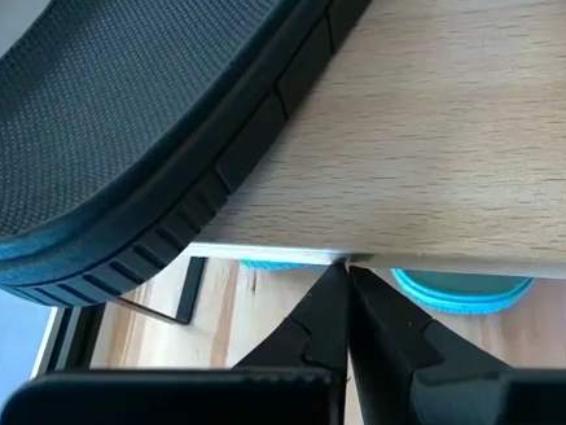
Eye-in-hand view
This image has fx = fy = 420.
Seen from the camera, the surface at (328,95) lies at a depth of 11.4 cm.
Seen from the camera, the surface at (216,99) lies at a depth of 9.2 cm.
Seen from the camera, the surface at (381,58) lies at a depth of 11.5 cm.
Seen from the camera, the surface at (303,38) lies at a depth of 10.6 cm.
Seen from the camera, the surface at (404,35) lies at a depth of 11.6 cm.
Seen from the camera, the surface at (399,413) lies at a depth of 6.4 cm.
